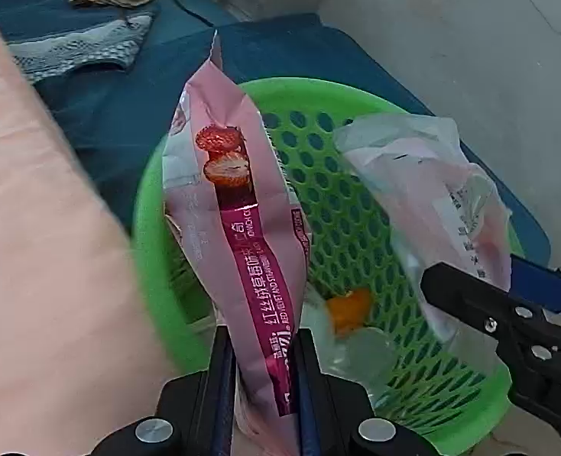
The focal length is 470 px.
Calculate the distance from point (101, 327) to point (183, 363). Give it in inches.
1.6 inches

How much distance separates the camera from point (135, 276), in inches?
8.7 inches

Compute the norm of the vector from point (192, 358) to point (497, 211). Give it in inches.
6.0 inches

